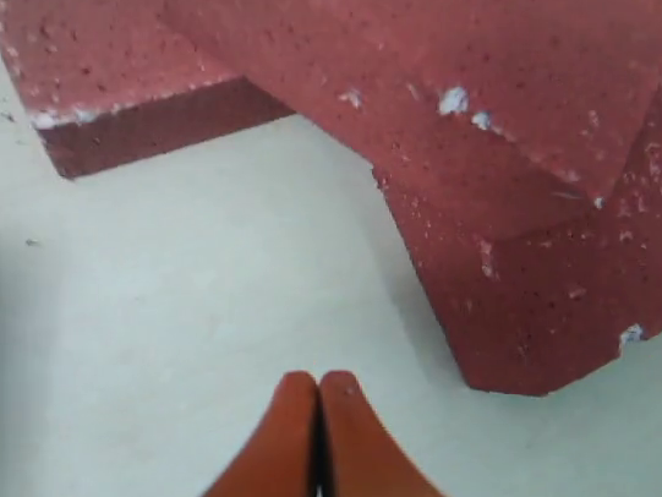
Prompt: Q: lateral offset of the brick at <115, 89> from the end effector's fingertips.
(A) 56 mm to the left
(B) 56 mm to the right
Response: (A)

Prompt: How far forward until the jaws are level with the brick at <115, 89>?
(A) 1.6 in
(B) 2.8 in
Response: (B)

